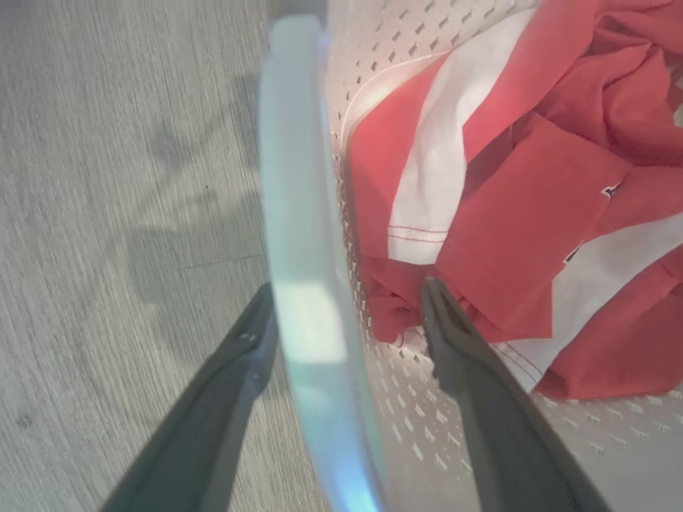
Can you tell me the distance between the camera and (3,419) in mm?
235

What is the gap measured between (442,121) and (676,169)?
0.100 meters

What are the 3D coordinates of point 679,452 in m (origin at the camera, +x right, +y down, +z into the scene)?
(0.140, 0.082, 0.132)

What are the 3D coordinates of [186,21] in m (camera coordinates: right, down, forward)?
(-0.086, -0.131, 0.192)

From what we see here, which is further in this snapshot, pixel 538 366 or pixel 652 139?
pixel 538 366

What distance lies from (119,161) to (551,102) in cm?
23.5

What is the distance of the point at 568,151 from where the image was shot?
14.6 cm

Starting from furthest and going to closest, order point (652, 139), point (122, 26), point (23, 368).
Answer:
point (23, 368)
point (122, 26)
point (652, 139)

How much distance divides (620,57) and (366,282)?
0.164 metres

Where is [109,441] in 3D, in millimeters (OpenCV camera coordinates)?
(-158, 127, 244)

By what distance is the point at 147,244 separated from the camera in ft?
0.717

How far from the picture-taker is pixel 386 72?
0.561 feet

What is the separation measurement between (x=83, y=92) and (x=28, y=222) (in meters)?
0.084

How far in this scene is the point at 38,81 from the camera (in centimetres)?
19.4

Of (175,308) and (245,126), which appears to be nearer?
(245,126)

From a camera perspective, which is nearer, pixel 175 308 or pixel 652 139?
pixel 652 139

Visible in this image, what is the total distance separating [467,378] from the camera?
0.070 metres

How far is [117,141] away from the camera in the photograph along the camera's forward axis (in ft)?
0.670

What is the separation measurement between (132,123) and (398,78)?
152 millimetres

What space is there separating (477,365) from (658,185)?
0.436 ft

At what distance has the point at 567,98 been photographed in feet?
0.498

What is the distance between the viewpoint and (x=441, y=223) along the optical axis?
0.169 m

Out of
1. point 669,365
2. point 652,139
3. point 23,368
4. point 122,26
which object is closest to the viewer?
point 652,139
